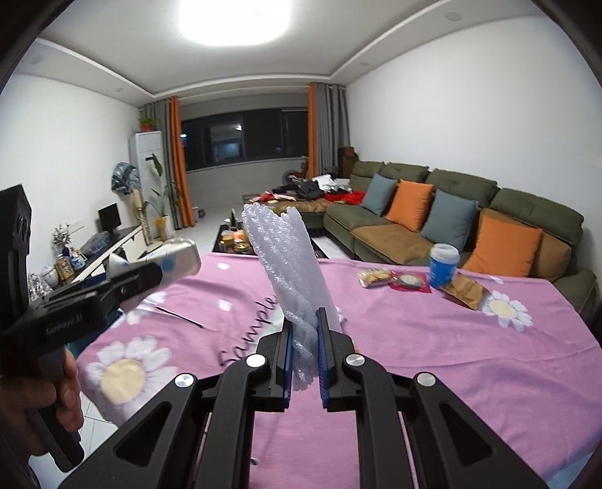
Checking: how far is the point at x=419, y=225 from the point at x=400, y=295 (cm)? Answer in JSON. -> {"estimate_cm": 151.5}
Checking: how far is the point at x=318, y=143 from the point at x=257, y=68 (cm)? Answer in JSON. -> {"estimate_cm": 164.9}
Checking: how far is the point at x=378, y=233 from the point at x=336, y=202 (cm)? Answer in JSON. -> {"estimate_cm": 107.9}
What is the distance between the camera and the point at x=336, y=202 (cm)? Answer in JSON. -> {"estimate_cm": 258.6}
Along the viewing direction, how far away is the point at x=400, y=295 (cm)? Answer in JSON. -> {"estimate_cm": 38.2}
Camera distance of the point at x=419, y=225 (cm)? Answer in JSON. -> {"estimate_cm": 165.7}
